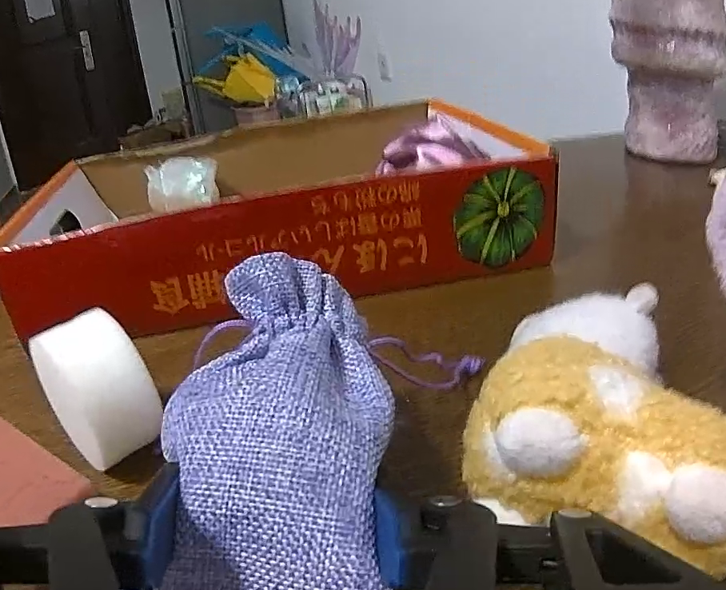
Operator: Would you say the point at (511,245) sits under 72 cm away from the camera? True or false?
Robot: True.
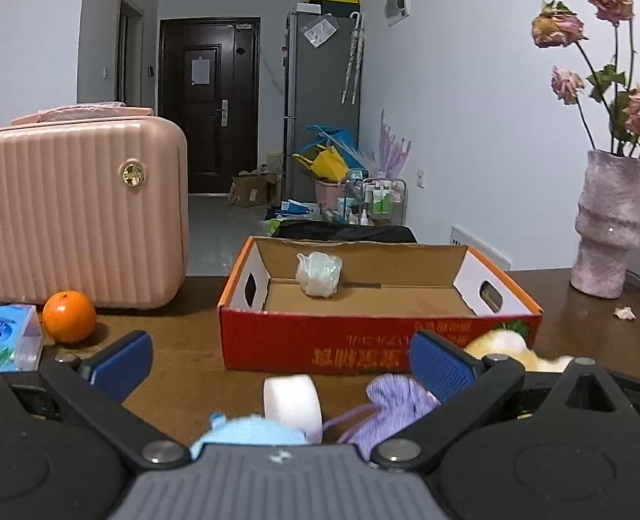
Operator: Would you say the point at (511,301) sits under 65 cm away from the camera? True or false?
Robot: True.
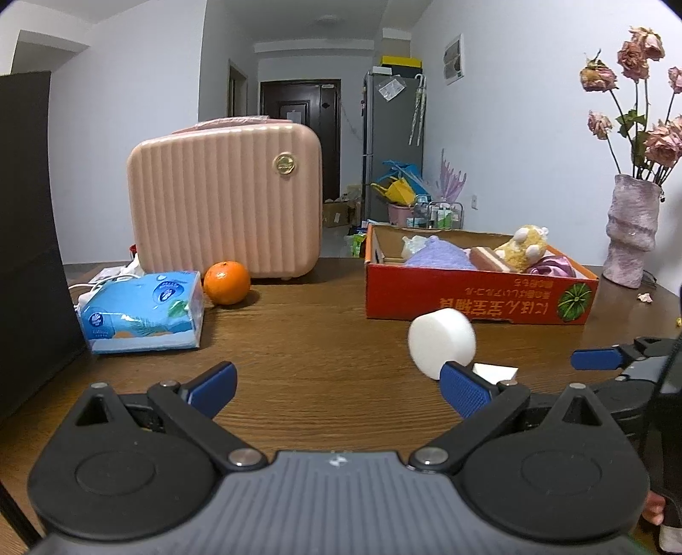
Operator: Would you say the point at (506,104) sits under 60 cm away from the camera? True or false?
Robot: False.
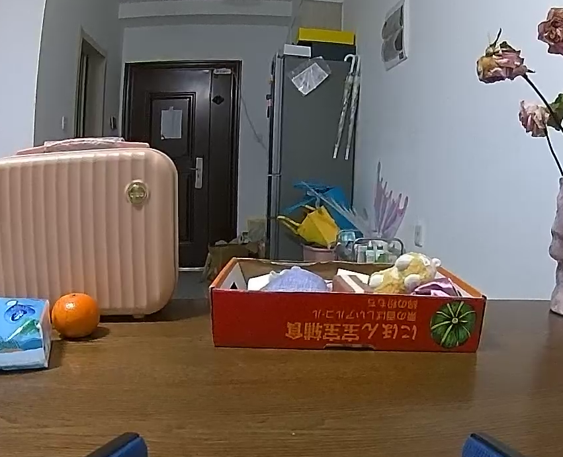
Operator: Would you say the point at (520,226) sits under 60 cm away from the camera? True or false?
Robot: False.
